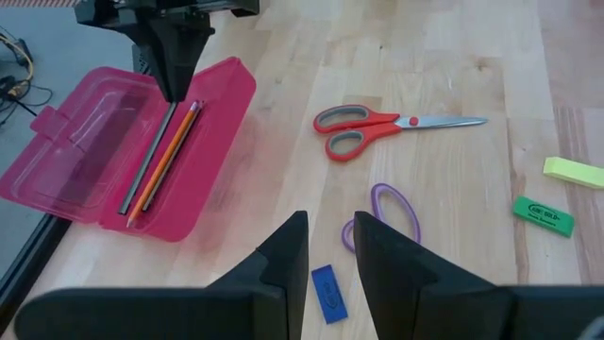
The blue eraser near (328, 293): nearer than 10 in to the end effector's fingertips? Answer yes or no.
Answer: Yes
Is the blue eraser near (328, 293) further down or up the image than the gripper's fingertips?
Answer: Down
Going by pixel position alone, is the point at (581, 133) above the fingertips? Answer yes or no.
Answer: Yes
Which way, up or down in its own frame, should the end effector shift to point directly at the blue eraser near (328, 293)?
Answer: Down
